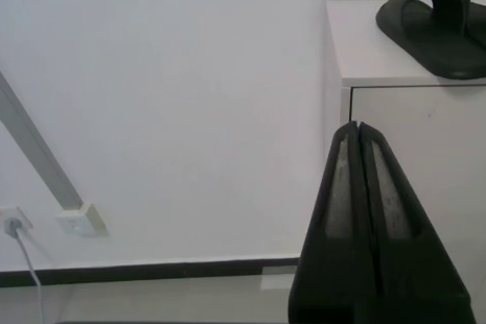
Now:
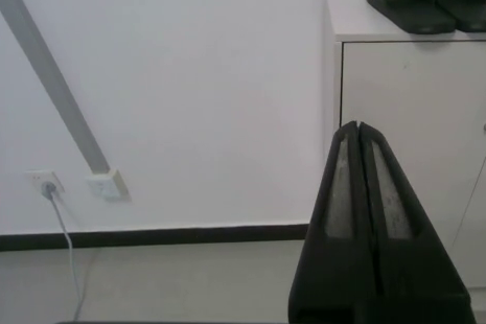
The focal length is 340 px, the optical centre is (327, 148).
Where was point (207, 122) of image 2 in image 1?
[191, 154]
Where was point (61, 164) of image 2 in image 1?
[25, 199]
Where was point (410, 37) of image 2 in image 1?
[438, 80]
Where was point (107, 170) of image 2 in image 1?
[79, 206]
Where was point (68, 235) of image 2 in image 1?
[35, 273]
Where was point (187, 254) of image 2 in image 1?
[172, 292]
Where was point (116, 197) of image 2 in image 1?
[90, 233]
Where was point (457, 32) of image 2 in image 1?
out of view
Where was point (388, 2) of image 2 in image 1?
[406, 32]
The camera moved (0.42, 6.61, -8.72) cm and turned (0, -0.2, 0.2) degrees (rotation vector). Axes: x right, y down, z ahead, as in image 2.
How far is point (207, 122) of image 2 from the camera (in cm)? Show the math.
Same point in image 1: (191, 154)
Lens distortion: small
With the camera's turn undone = (191, 154) rotated by (0, 0.2, -0.2) degrees = (192, 154)
Shift in y = 154 - 122 = 32 px
Pixels from centre = 154 - 148 = 6 px
Depth = (focal length * move down - pixels from centre * move ahead) / shift = (340 * 6.61 - 6 * (-8.72)) / 32 = (2247.4 - (-52.32)) / 32 = 2299.72 / 32 = 71.9 cm
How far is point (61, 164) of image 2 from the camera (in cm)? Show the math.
Same point in image 1: (25, 199)
Lens distortion: small
With the camera's turn undone = (25, 199) rotated by (0, 0.2, -0.2) degrees = (27, 200)
Shift in y = 200 - 164 = 36 px
Pixels from centre = 200 - 148 = 52 px
Depth = (focal length * move down - pixels from centre * move ahead) / shift = (340 * 6.61 - 52 * (-8.72)) / 36 = (2247.4 - (-453.44)) / 36 = 2700.84 / 36 = 75.0 cm
